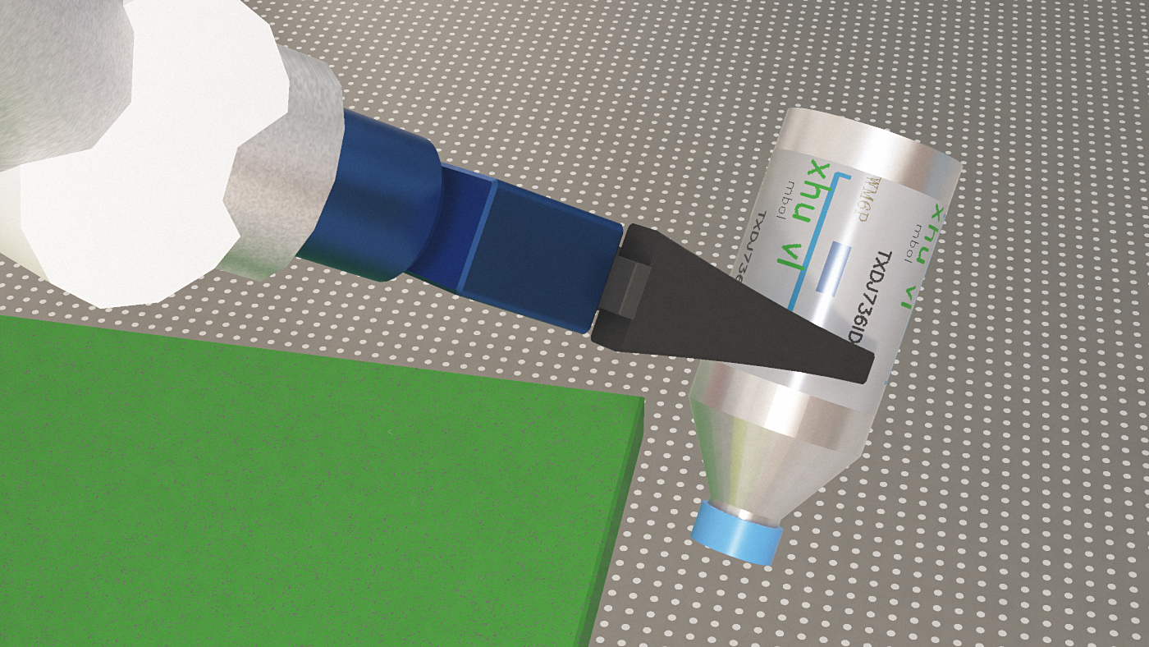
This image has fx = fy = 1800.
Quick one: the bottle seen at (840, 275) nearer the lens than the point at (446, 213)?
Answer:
Nope
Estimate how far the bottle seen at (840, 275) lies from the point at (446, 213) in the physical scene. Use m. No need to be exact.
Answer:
Best guess: 0.15m.
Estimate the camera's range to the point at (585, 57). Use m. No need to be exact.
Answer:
About 2.82m.
